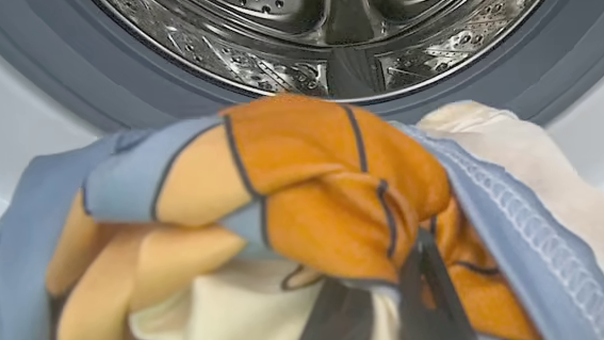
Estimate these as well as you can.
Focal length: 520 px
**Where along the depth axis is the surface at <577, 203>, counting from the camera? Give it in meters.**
0.11 m

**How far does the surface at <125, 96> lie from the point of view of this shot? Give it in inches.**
10 in

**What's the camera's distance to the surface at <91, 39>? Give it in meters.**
0.25 m

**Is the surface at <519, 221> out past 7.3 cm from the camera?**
Yes

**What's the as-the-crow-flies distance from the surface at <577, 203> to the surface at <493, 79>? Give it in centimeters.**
17 cm

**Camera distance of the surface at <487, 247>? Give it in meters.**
0.10 m

